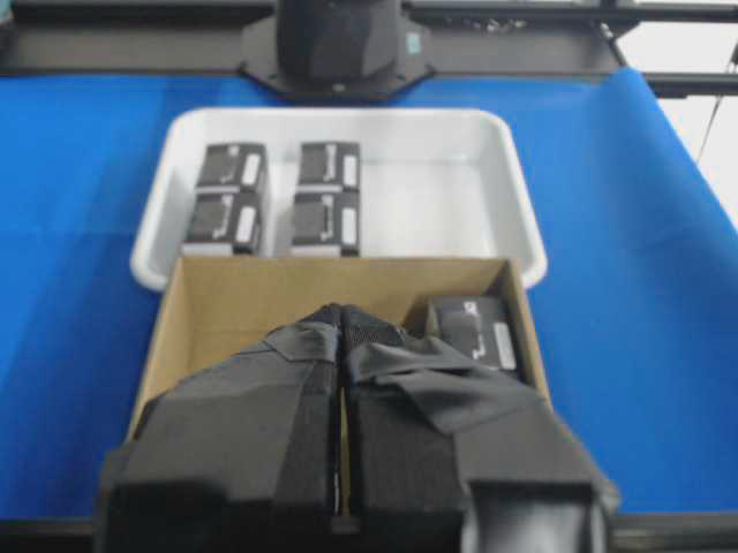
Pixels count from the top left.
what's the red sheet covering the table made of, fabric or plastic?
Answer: the sheet is blue, not red; material unclear
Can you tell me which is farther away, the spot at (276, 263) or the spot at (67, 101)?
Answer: the spot at (67, 101)
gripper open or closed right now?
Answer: closed, fingertips together
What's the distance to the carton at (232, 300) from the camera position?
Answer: 0.495 metres
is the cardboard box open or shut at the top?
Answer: open
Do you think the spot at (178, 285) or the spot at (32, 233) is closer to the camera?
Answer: the spot at (178, 285)
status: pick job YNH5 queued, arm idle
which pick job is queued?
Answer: The queued pick job is YNH5.
